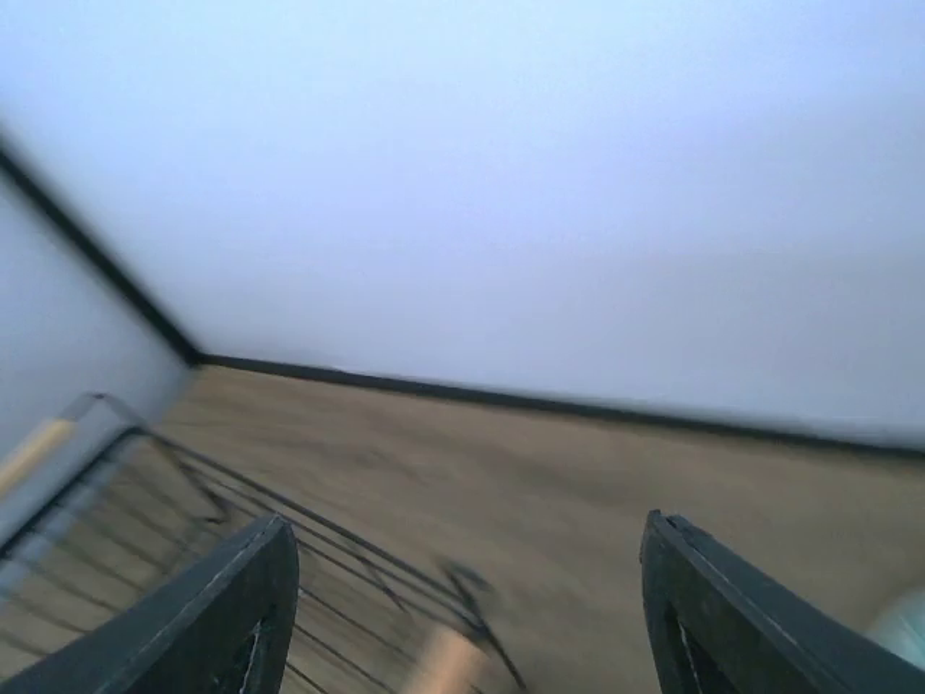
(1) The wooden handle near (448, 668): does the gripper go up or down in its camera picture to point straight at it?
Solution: In the picture, down.
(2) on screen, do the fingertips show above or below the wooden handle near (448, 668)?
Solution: The fingertips appear above the wooden handle near (448, 668) in the picture.
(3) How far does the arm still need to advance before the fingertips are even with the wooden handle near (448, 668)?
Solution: The wooden handle near (448, 668): 9.7cm.
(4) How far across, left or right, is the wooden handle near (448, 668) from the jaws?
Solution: That's 0.8cm left.
